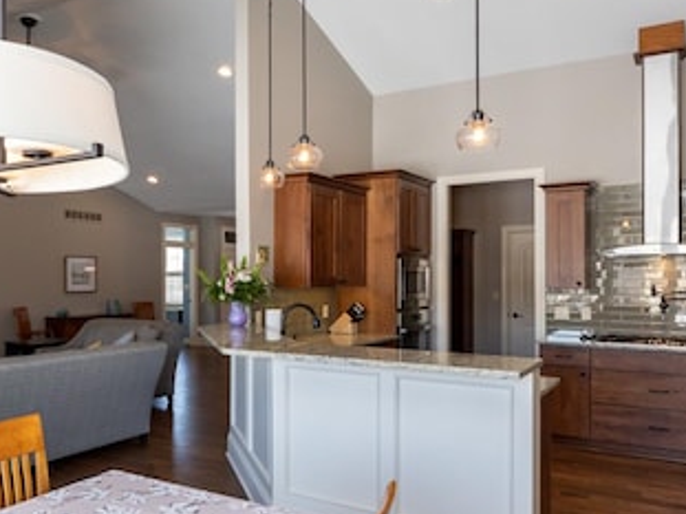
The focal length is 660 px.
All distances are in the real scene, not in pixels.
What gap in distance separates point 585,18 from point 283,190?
9.15 ft

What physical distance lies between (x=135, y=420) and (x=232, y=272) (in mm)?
1571

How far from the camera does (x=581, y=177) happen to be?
609cm

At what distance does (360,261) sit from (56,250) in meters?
6.35

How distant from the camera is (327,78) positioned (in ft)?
20.6

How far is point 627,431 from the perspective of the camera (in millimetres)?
5206

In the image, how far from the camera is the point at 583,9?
5.65m

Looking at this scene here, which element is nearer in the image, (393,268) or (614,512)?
(614,512)

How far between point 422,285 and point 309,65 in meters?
2.35

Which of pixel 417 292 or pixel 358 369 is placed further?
pixel 417 292

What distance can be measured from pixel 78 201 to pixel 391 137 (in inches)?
238

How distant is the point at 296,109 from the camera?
19.0ft

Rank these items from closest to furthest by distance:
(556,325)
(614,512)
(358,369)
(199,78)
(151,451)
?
1. (358,369)
2. (614,512)
3. (151,451)
4. (556,325)
5. (199,78)

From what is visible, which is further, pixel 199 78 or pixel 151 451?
pixel 199 78

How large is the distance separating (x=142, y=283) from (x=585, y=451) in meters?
8.61

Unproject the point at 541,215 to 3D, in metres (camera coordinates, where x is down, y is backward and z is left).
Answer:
(-0.35, -6.18, -1.75)

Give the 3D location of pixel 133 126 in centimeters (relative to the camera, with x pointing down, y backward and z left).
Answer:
(-178, -904, 292)

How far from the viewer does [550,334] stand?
608 centimetres

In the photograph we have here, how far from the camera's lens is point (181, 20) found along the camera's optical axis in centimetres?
678

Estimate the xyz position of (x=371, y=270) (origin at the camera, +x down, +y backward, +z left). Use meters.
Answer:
(0.14, -6.26, -0.25)

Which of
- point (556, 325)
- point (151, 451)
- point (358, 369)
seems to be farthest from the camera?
point (556, 325)

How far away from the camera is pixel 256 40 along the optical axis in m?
5.36

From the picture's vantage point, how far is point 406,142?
22.5 ft
